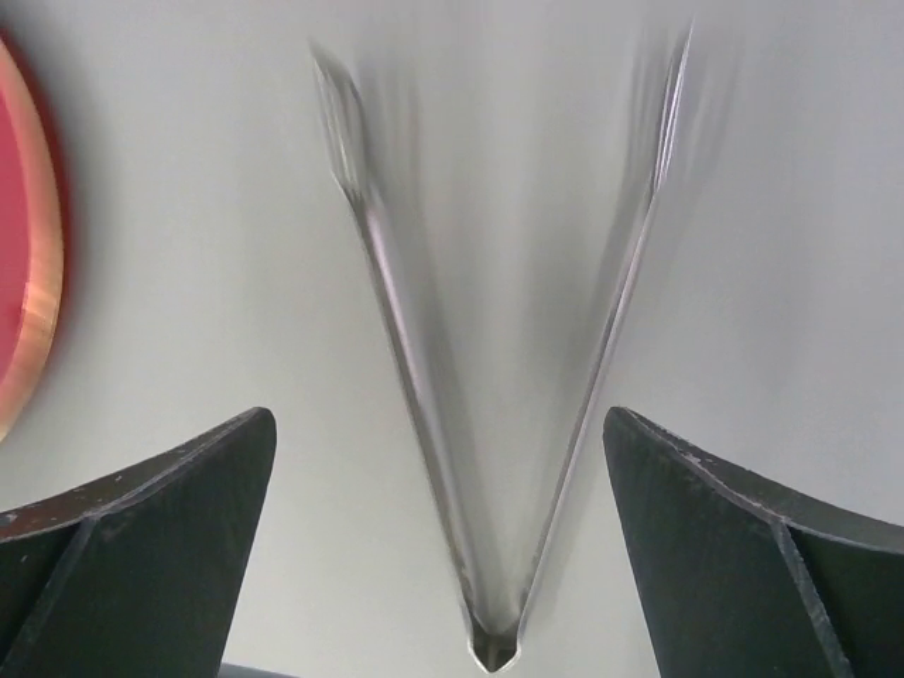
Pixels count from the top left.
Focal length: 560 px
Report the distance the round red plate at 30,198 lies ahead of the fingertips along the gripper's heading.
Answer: 152 millimetres.
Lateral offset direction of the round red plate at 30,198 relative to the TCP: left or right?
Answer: Left.
